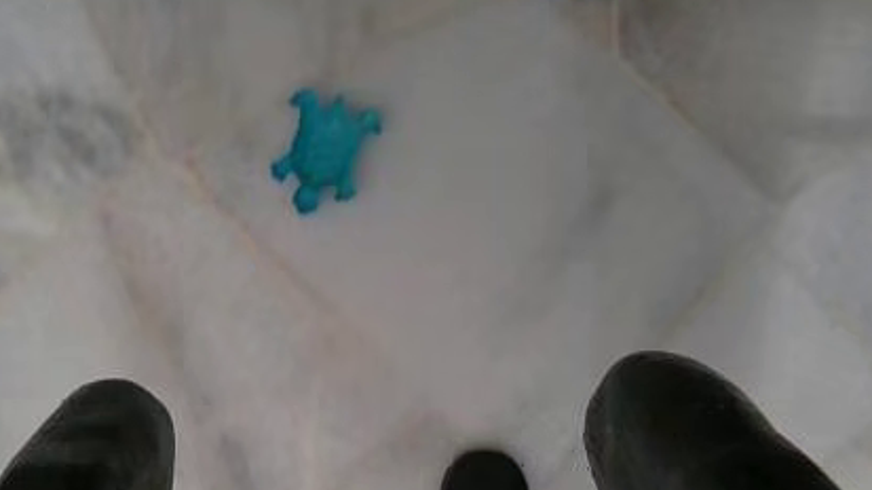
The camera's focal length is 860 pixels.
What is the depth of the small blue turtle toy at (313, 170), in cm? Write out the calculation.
Actual span ≈ 8.9 cm
Endpoints: (298, 210), (342, 98)
Apparent span = √((342 - 298)² + (210 - 98)²) = 120 px
Distance from the camera = focal length × actual span / apparent span = 860 × 8.9 / 120 = 63.8 cm
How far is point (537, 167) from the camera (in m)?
0.646
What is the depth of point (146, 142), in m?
0.671
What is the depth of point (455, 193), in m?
0.649
